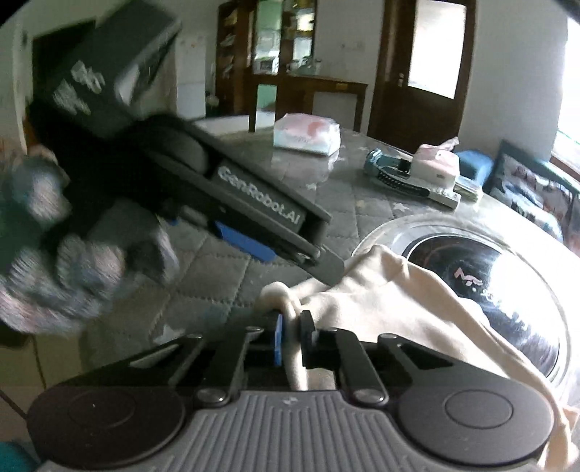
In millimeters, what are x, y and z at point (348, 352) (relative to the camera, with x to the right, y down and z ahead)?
(19, 32, 81)

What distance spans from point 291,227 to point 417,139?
2.57 m

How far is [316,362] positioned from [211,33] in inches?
193.70

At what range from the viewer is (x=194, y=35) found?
284.4 cm

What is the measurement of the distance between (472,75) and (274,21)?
334.5 cm

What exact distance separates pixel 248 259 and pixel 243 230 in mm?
151

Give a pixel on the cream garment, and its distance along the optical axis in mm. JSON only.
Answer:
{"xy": [399, 301], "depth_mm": 201}

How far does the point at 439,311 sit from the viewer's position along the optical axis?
195mm

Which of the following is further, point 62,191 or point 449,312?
point 449,312

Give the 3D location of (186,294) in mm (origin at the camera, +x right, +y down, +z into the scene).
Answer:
(-88, 36, 216)

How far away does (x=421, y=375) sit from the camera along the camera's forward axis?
60 mm

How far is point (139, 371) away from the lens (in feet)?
0.20

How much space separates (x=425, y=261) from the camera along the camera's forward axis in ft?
0.92

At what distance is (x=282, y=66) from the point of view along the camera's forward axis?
2.74 m

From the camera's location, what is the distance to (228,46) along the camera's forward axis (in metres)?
3.41

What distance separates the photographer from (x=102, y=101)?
0.07m

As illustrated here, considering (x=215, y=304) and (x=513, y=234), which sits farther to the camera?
(x=513, y=234)

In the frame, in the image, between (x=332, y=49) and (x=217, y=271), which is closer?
(x=217, y=271)
